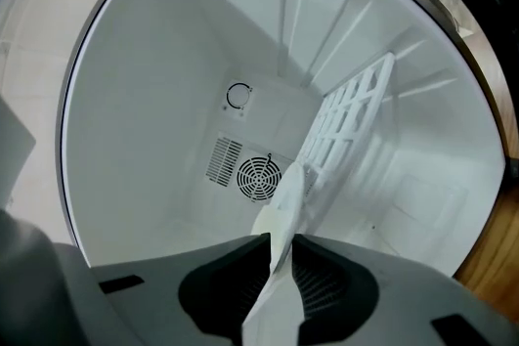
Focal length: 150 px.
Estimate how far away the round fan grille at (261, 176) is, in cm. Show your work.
Physical size: about 8.2 cm
Edges: (241, 191), (277, 165)
Apparent size = sqrt((277 - 241)^2 + (191 - 165)^2) = 44 px
Depth = focal length * physical size / apparent size = 150 * 8.2 / 44 = 28.0 cm
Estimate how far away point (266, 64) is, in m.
0.207
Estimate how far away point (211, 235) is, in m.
0.273
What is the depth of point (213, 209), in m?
0.272
